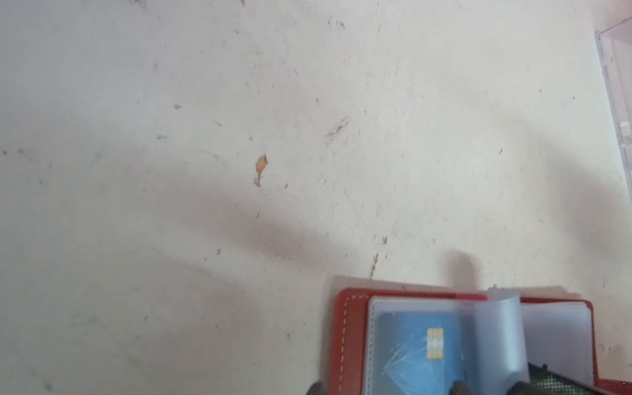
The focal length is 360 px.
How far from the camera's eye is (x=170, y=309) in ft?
0.396

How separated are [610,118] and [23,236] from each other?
1.045ft

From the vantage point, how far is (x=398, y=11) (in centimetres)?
17.0

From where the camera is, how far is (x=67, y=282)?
0.114 m

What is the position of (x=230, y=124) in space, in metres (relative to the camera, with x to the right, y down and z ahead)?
(-0.028, -0.024, 0.135)

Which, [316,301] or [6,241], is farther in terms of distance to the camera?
[316,301]

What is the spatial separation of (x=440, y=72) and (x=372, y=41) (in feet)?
0.126

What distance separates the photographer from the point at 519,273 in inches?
6.62

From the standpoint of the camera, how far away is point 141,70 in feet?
0.424

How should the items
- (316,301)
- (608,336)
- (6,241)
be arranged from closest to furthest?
1. (6,241)
2. (316,301)
3. (608,336)

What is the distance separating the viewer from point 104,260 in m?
0.118

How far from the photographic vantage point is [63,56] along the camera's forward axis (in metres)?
0.123

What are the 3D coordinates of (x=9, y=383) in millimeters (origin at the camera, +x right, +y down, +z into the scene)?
(-74, 43, 108)

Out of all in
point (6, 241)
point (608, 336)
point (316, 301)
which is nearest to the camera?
point (6, 241)

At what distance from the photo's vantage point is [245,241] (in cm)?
13.0

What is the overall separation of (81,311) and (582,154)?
0.261 metres

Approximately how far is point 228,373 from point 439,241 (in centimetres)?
9.5

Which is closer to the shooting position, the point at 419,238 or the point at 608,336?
the point at 419,238

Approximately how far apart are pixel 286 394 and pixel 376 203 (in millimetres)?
73

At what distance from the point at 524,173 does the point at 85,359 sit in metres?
0.198

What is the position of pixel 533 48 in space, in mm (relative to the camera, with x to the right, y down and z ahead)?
(136, -88, 204)

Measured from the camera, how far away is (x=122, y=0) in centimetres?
13.1
